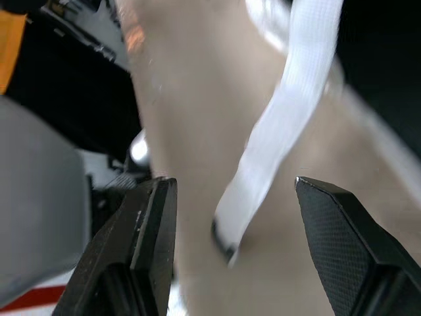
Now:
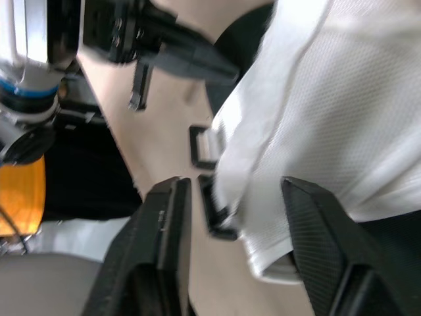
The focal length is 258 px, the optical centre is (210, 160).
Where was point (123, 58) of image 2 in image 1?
out of view
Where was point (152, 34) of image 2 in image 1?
out of view
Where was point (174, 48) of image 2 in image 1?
out of view
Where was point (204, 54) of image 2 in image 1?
out of view
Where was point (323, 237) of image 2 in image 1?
on the gripper
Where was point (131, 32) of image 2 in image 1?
out of view
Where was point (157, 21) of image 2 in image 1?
out of view
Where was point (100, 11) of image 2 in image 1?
out of view
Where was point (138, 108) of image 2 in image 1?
out of view
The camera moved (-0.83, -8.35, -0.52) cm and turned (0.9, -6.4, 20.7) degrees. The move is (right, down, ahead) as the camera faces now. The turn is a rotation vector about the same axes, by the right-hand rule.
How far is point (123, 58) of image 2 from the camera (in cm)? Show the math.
Match in image 1: out of view, so can't triangulate
Estimated depth ≈ 16.7 cm
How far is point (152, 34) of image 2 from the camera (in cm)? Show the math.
Match in image 1: out of view, so can't triangulate
Estimated depth ≈ 16.5 cm
